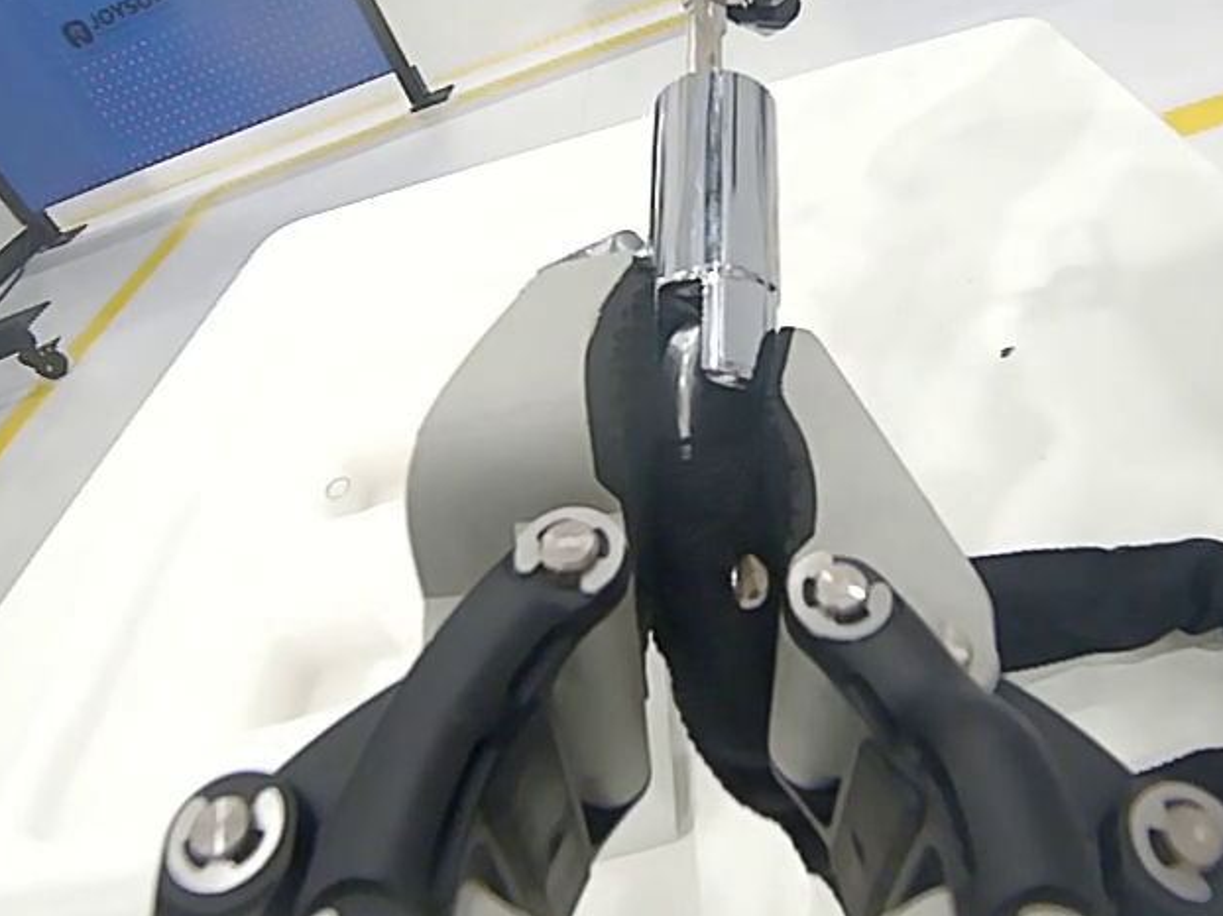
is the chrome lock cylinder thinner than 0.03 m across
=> yes
